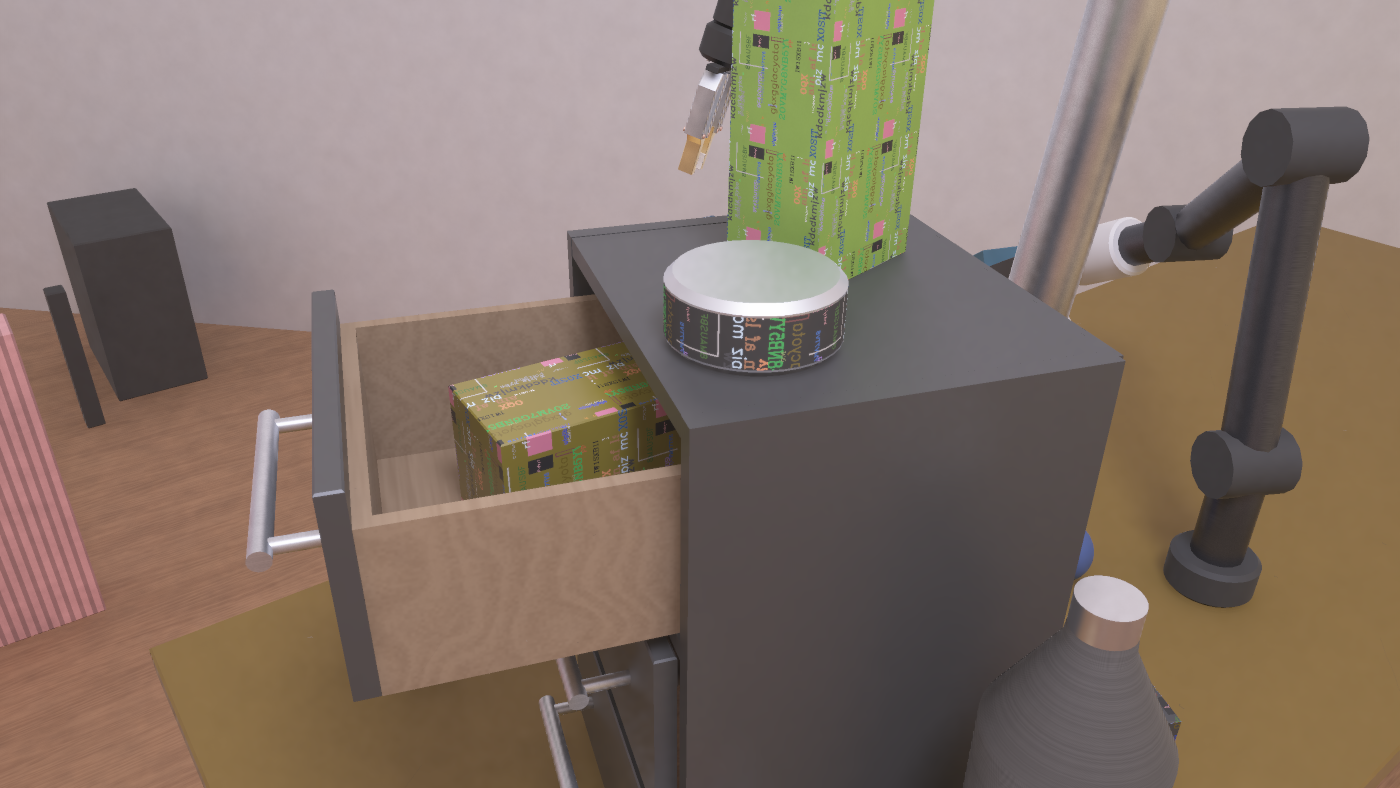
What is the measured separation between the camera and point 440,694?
0.807 meters

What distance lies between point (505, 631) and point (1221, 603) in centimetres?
70.1

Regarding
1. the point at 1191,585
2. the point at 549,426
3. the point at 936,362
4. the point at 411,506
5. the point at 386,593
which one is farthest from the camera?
the point at 1191,585

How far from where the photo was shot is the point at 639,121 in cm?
297.3

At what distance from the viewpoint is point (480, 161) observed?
3100 millimetres

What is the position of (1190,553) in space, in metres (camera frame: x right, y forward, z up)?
(0.434, 0.919, -0.141)

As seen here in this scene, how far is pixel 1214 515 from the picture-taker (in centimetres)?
88.8

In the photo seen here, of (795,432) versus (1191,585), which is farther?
(1191,585)

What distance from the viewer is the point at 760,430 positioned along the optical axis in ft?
1.407

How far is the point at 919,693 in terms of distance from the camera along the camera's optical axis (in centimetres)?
54.1

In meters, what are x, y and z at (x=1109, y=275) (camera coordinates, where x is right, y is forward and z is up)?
(0.446, 1.132, 0.129)

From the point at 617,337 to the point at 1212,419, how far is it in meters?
0.859

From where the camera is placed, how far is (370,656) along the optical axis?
0.441 m

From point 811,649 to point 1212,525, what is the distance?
551 mm

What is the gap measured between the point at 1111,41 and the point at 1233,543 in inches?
17.04

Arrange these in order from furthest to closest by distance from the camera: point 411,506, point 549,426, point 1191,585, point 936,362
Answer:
point 1191,585 > point 411,506 > point 549,426 > point 936,362

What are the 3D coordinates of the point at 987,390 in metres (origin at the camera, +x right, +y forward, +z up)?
(0.127, 0.458, 0.002)

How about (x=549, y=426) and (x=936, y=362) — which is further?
(x=549, y=426)

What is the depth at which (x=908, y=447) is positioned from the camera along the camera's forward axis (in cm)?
45.9

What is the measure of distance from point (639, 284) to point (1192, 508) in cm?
74.1

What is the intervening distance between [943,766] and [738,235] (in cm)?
31.4

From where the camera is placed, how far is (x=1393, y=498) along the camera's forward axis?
41.77 inches
